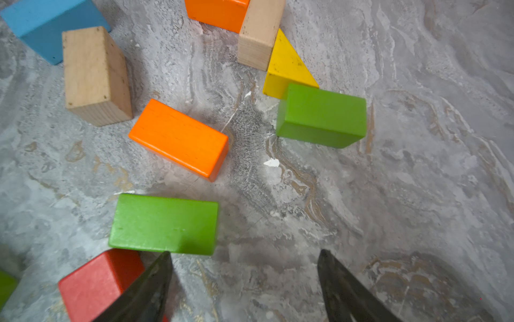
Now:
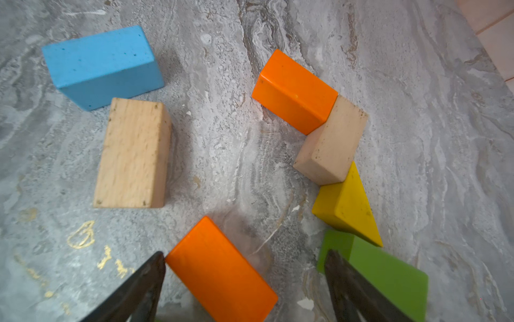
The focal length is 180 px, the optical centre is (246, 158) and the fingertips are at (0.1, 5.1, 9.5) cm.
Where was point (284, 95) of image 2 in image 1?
out of view
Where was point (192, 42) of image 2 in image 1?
out of view
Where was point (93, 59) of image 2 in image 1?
[39, 9]
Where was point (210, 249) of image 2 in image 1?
[162, 118]
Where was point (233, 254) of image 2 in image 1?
[181, 116]
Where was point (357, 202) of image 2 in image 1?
[288, 57]
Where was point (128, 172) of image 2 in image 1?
[87, 79]
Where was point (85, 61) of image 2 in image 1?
[33, 12]
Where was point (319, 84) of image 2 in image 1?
out of view
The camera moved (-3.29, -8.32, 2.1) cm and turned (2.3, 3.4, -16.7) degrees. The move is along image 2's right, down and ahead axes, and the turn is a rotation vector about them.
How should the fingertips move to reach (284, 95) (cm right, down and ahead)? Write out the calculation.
In image 1: out of view, so can't triangulate
Depth by eye ≈ 13.4 cm
Right of the camera ≈ 2.9 cm
Down from the camera ≈ -4.4 cm
From the fingertips = (right, down, depth) - fingertips = (2.9, -4.4, 13.4) - (0.1, 5.1, 9.5) = (2.8, -9.5, 3.9) cm
Would closing now pinch that exact spot? no
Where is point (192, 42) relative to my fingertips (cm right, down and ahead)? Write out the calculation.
In image 1: out of view, so can't triangulate
Depth by eye ≈ 15.9 cm
Right of the camera ≈ -4.8 cm
Down from the camera ≈ -9.6 cm
From the fingertips = (right, down, depth) - fingertips = (-4.8, -9.6, 15.9) - (0.1, 5.1, 9.5) = (-4.9, -14.7, 6.4) cm
Would closing now pinch that exact spot? no
